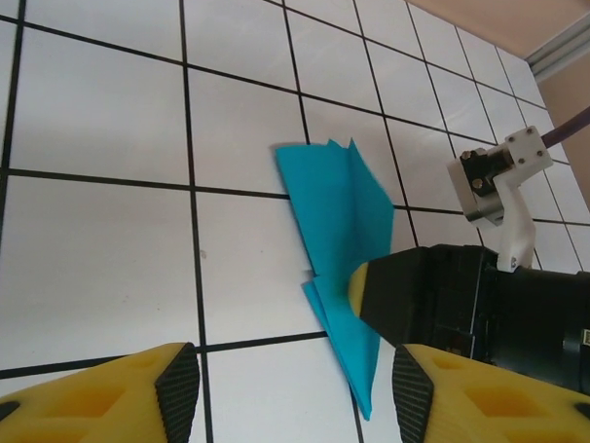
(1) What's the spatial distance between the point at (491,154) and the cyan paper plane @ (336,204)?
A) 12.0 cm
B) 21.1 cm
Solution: A) 12.0 cm
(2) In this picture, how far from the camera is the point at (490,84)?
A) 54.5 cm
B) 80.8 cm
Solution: A) 54.5 cm
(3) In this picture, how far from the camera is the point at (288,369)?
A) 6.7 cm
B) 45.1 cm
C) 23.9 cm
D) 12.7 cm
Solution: C) 23.9 cm
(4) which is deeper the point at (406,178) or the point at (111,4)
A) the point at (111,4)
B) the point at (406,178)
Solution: B) the point at (406,178)
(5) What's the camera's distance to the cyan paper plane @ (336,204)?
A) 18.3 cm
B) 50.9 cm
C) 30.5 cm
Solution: C) 30.5 cm
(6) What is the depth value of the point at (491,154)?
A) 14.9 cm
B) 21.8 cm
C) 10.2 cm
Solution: B) 21.8 cm
